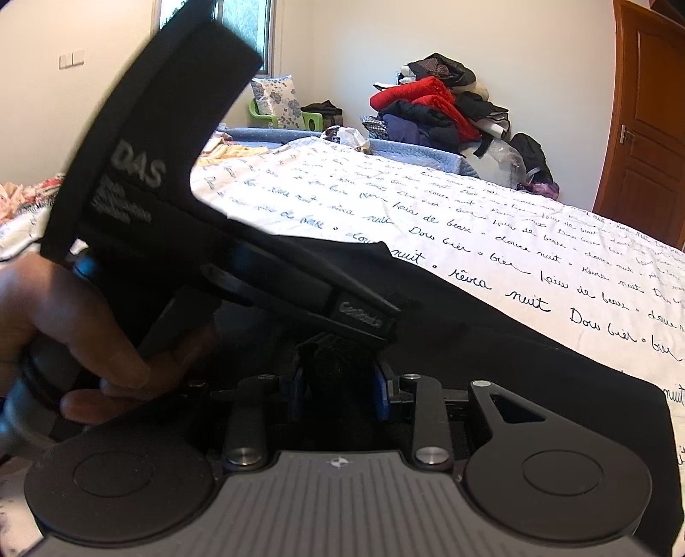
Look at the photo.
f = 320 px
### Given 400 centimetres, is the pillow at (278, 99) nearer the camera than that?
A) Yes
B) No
A

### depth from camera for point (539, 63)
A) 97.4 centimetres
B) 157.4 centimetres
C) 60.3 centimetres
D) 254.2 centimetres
B

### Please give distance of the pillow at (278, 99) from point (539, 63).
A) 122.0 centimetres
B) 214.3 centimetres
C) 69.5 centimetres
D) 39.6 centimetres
B

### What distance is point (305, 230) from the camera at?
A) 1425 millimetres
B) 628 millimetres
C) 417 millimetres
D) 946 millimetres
C

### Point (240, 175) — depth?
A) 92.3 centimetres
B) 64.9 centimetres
B

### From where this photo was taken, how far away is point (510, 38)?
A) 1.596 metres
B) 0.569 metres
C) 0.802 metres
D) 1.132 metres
A

